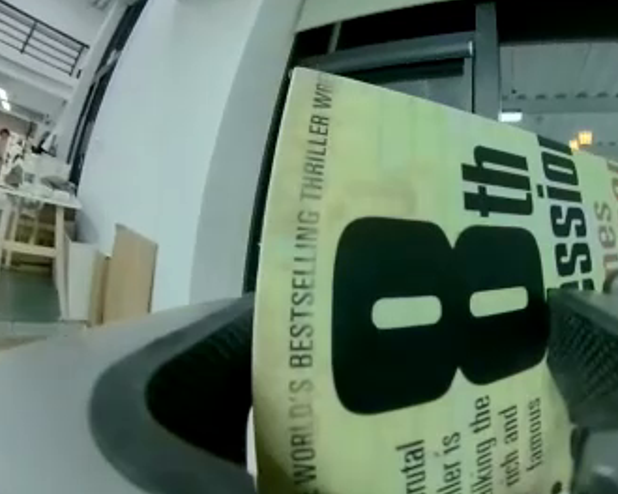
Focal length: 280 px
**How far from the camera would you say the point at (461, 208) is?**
9.5 cm

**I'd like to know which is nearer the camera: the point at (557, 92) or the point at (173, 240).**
The point at (173, 240)

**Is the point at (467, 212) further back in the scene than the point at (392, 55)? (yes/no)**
No

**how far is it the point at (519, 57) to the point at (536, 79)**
49.5 cm

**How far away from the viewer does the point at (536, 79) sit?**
183.5 cm

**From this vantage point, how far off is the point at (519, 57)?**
159.9 cm

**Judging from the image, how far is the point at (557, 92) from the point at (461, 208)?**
350.3 cm

